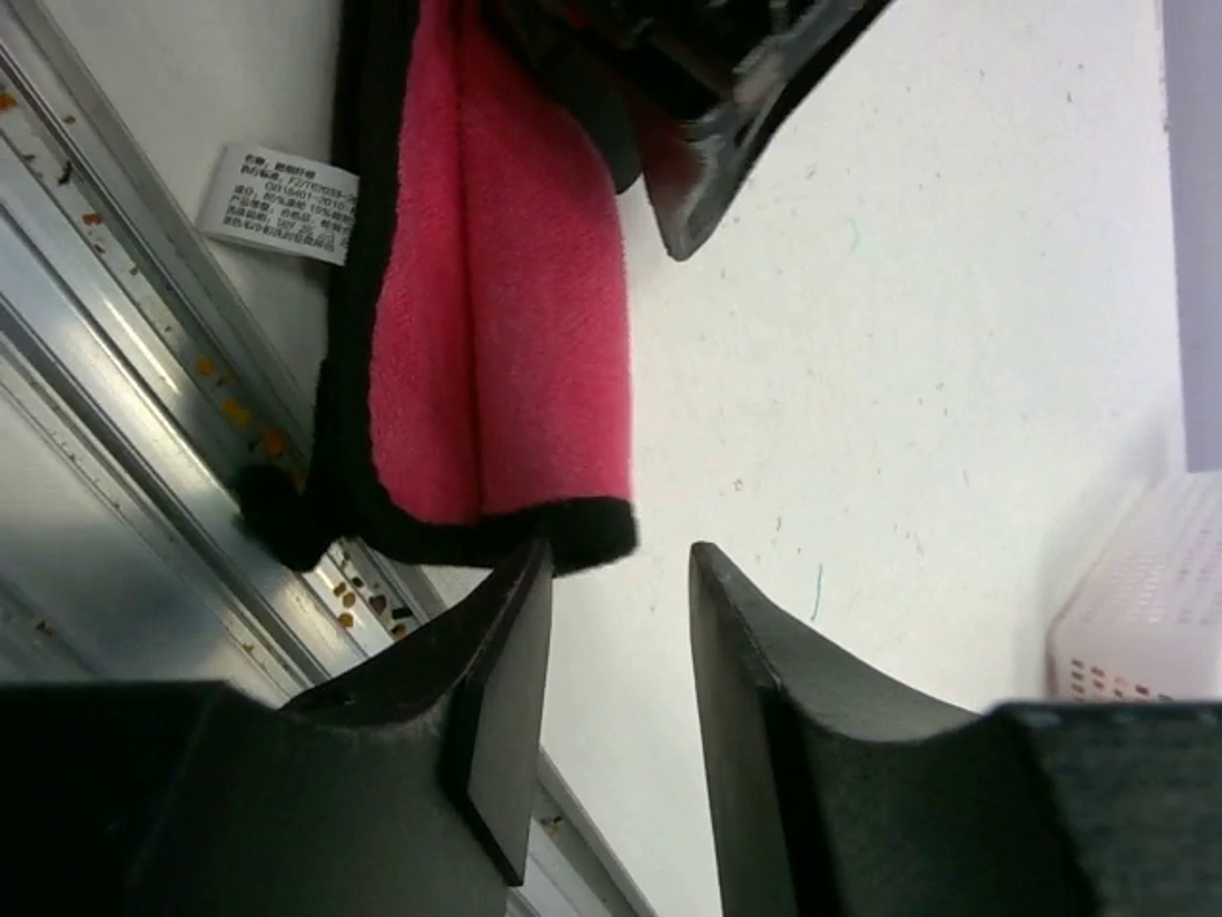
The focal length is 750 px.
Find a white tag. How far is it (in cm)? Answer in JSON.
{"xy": [277, 201], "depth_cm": 15.9}
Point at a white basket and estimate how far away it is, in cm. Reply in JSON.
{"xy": [1138, 629], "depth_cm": 47.4}
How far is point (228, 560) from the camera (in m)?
0.162
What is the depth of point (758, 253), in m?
0.272
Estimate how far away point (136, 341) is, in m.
0.147
